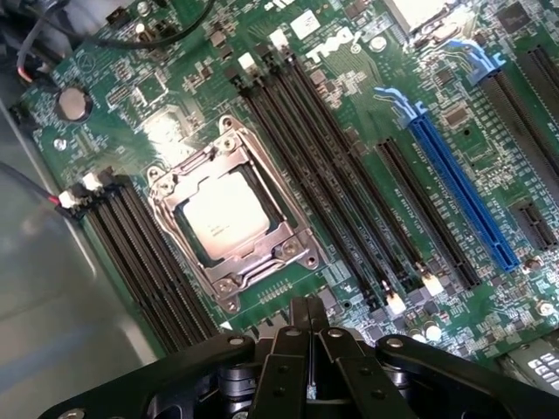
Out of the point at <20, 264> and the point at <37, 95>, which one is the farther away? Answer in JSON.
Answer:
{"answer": "point at <37, 95>"}
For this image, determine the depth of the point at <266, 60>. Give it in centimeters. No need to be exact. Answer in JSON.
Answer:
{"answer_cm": 18}
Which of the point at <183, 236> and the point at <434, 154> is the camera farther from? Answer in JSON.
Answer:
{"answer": "point at <183, 236>"}
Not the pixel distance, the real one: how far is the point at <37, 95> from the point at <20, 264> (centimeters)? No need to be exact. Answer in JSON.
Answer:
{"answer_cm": 12}
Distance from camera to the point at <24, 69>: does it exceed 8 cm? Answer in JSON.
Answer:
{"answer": true}
